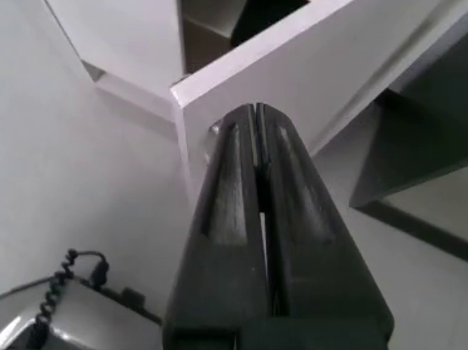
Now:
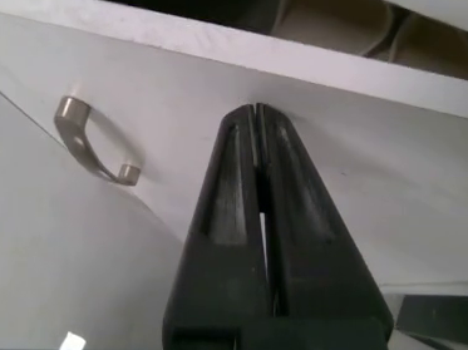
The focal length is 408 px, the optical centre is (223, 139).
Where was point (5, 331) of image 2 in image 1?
[11, 218]
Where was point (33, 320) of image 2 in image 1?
[35, 208]
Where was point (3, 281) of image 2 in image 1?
[6, 176]
